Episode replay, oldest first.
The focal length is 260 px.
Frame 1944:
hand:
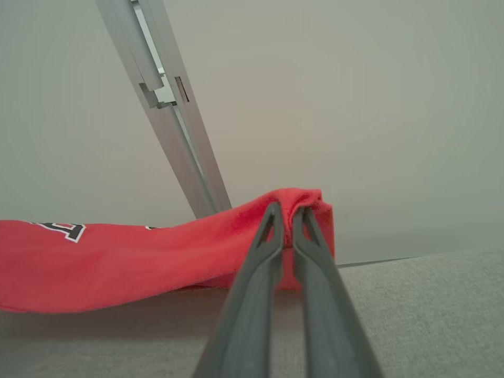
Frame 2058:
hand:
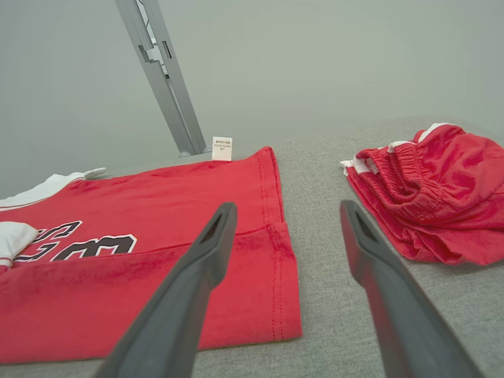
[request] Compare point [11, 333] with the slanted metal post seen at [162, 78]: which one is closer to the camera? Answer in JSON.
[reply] {"value": "point [11, 333]"}
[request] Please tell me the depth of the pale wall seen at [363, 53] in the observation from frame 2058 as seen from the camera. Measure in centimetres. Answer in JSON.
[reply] {"value_cm": 57.9}
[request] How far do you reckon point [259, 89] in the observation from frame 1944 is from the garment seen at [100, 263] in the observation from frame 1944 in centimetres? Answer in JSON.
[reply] {"value_cm": 28.2}
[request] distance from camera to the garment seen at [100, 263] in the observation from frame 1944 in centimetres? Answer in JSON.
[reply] {"value_cm": 21.7}
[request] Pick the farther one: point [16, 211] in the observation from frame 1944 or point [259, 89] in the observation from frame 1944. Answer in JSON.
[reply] {"value": "point [16, 211] in the observation from frame 1944"}
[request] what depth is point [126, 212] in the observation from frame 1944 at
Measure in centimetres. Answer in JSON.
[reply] {"value_cm": 51.3}
